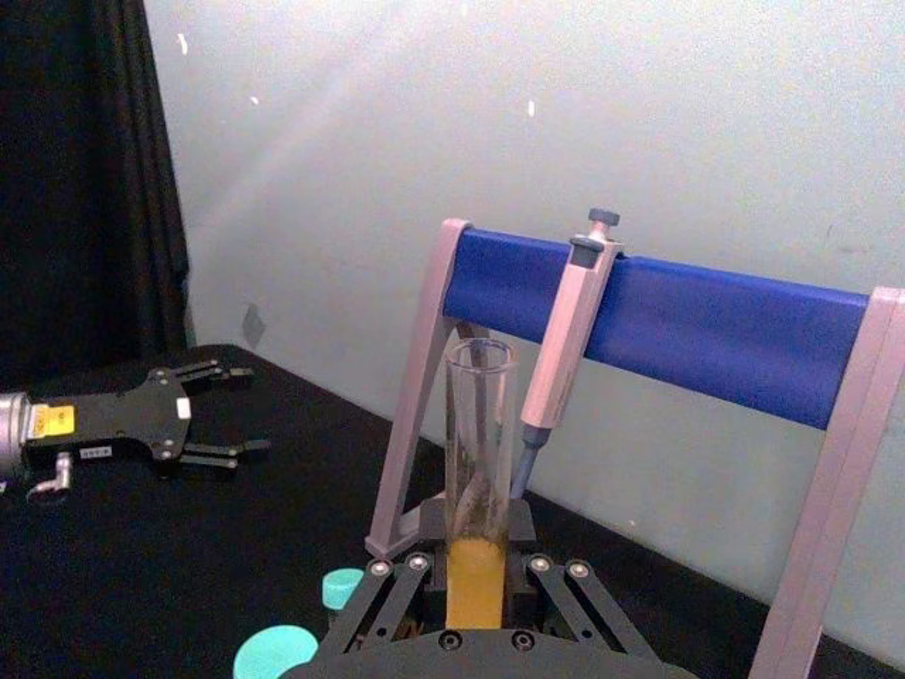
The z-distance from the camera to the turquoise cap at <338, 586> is 10.3 inches.
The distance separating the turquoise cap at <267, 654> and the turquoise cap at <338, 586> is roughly 1.7 inches.
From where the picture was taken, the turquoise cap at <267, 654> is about 8.9 inches away.
